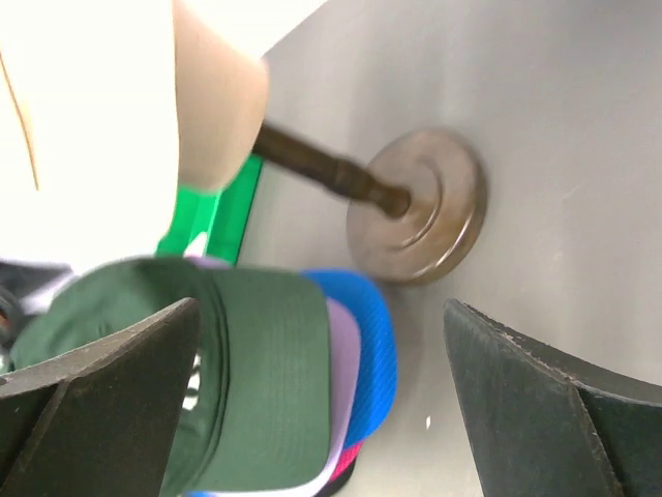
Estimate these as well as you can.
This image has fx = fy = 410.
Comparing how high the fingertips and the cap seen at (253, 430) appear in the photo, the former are higher.
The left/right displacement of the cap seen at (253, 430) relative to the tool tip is 4.5 centimeters to the left.
